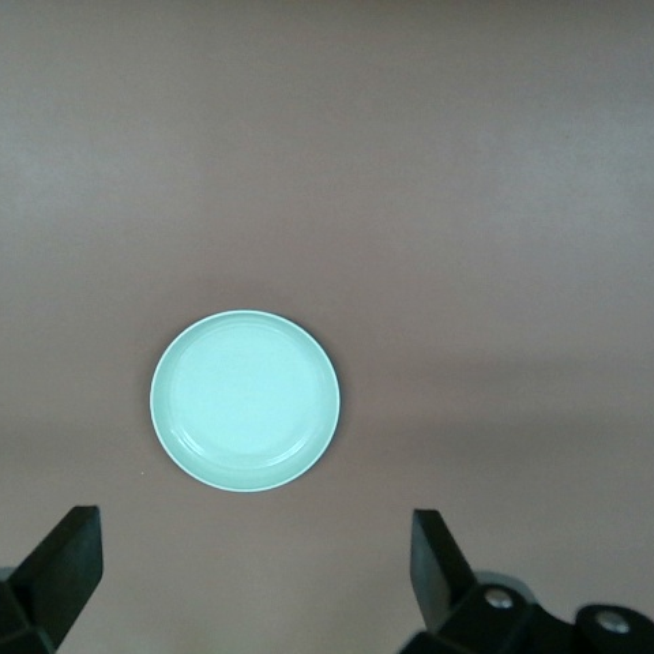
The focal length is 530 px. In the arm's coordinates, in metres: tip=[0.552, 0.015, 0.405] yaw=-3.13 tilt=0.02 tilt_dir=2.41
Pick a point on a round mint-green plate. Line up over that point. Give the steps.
Round mint-green plate: at (245, 402)
Where the gripper would land: (275, 335)
Error right in the picture ≈ -0.034 m
Error up in the picture ≈ -0.074 m
Picture right, in the arm's axes = (cos(yaw), sin(yaw)) = (cos(-3.13), sin(-3.13)) = (-1.000, -0.012)
Picture up, in the arm's axes = (-sin(yaw), cos(yaw)) = (0.012, -1.000)
Move = error right * picture right + error up * picture up = -0.034 * (-1.000, -0.012) + (-0.074) * (0.012, -1.000) = (0.033, 0.074) m
New position = tip + move = (0.552, 0.015) + (0.033, 0.074) = (0.585, 0.089) m
Distance to move = sqrt(0.033^2 + 0.074^2) = 0.081 m
Lined up to begin with (within 0.02 m)? 0.081 >= 0.02, so no
